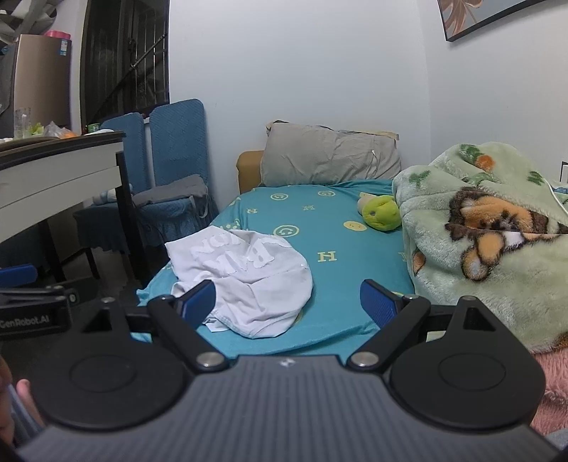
What is the distance between point (489, 358) and point (131, 151), measured point to point, in m? Number only. 1.817
Judge whether point (481, 297) lies more than 0.1 m away from the camera. Yes.
what depth is point (131, 151) at
Measure in m. Number only. 1.446
What is the true 3D distance from point (353, 93) to point (82, 193), in m? Number only. 1.377
Along the optical axis, what's the offset from point (82, 193) to point (415, 56), in m? Number only. 0.574
Does point (269, 310) lie beyond 1 m of the camera? No.
Say the depth of point (489, 358). Measure in m. Number only. 0.045
